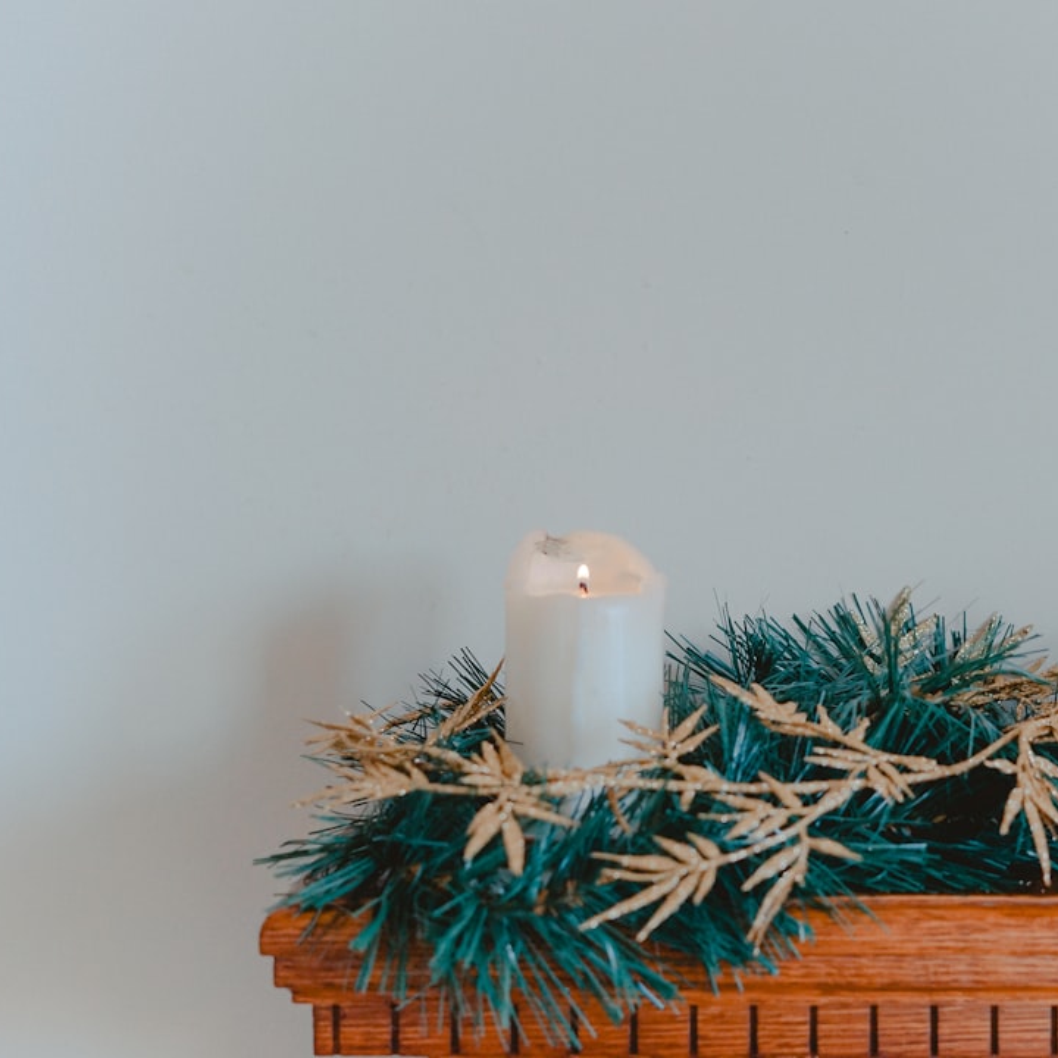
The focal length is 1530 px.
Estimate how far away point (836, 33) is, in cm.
86.3
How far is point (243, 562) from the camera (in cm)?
85.5
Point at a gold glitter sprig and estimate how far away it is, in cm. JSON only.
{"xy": [767, 801], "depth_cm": 66.5}
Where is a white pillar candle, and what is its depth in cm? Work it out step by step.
Pixel: (581, 650)
Endpoints: (572, 766), (585, 532)
Size in the image = sqrt((585 - 572)**2 + (766 - 532)**2) = 234 px
Real size ~ 10.4 cm
Depth = focal length * real size / size in the image = 1530 * 10.4 / 234 = 68.0 cm
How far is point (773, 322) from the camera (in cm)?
85.9
